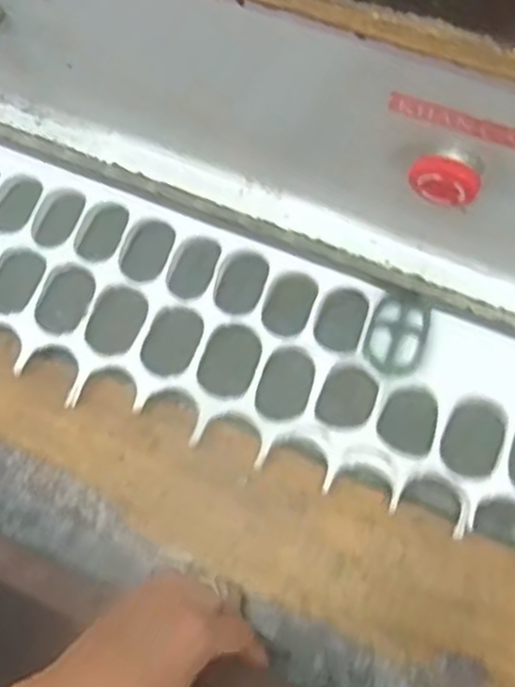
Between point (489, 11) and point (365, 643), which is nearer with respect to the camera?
point (489, 11)

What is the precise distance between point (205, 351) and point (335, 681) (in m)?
0.25

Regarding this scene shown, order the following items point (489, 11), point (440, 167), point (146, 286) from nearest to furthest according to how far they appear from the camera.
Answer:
point (489, 11), point (440, 167), point (146, 286)

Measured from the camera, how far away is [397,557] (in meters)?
0.55

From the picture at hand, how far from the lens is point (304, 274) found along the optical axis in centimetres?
58.9

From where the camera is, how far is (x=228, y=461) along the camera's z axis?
1.878 ft

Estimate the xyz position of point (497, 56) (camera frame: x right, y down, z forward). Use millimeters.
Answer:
(107, -128, 330)

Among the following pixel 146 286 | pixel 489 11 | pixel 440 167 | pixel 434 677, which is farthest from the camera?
pixel 146 286

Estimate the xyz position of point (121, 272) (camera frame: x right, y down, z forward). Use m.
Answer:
(-0.111, -0.058, 0.603)

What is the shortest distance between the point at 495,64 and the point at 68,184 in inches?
15.65

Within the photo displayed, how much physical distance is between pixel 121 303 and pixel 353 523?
0.24m

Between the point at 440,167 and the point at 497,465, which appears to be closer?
the point at 440,167

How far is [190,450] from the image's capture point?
1.888 feet

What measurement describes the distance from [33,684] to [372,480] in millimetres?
260

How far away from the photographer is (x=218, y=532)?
558mm

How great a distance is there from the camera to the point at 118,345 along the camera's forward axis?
0.59 metres

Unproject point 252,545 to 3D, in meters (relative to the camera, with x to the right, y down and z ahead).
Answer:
(-0.004, 0.146, 0.554)

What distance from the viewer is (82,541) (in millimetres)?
560

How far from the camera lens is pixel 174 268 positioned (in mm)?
602

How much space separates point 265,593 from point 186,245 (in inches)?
10.68

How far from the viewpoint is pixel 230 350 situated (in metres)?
0.58

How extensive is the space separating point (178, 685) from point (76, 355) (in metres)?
0.26
